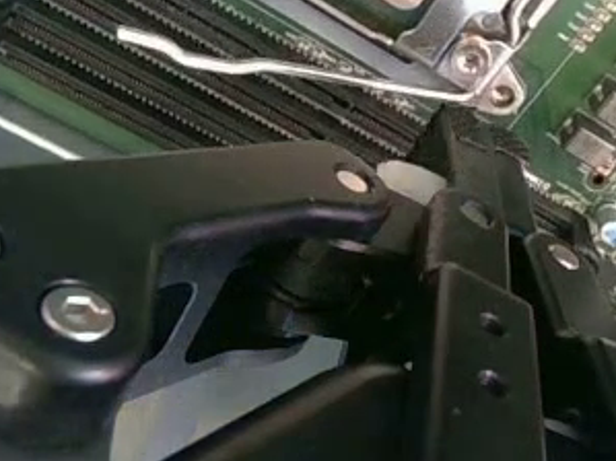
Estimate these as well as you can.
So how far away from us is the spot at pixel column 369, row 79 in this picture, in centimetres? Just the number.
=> 17.8
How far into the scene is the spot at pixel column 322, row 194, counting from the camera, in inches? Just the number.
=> 4.1
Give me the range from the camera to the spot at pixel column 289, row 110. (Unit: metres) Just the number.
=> 0.184
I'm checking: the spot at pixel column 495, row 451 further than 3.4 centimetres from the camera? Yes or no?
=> yes
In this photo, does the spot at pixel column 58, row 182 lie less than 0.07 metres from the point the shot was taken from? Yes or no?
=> no
